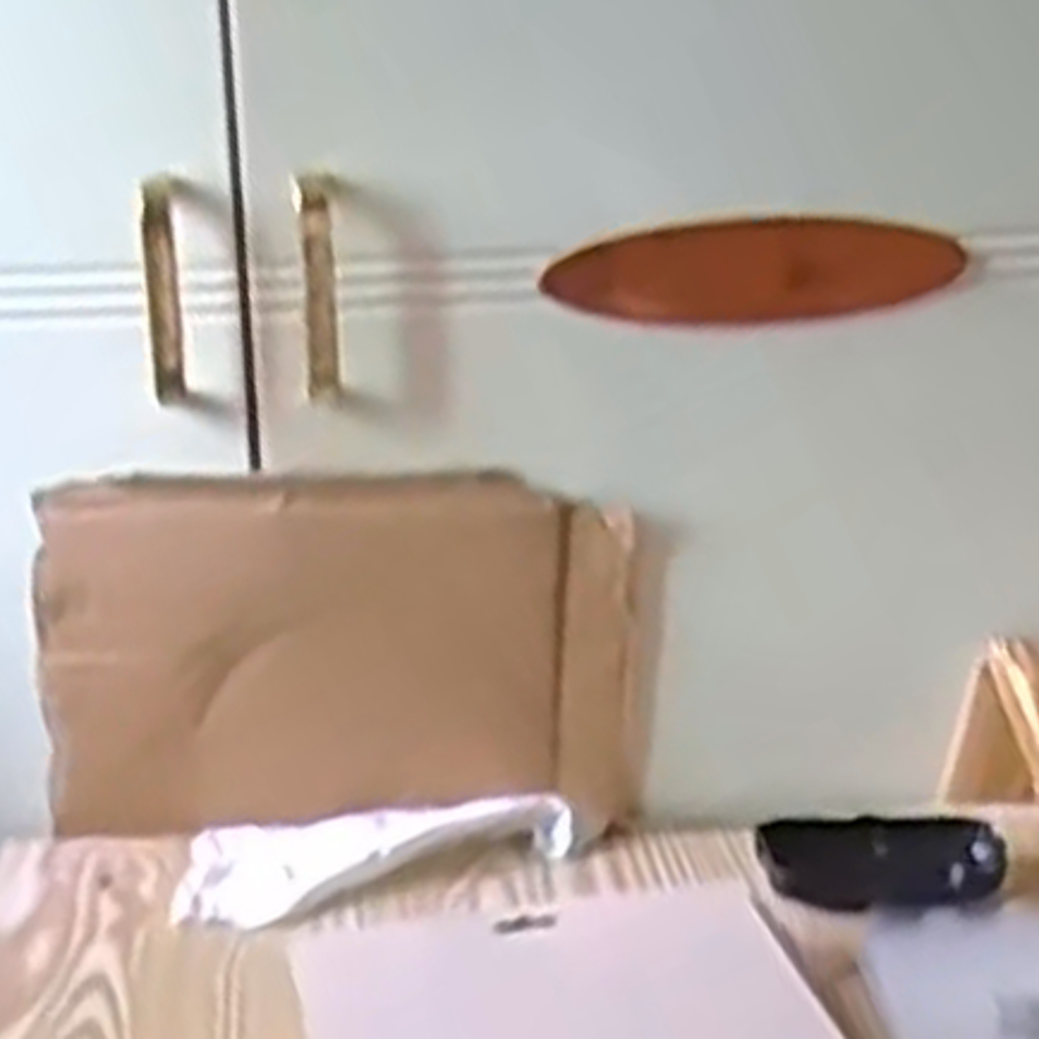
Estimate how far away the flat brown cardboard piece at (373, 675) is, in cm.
82.7
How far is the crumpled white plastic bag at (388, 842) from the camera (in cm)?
80.8
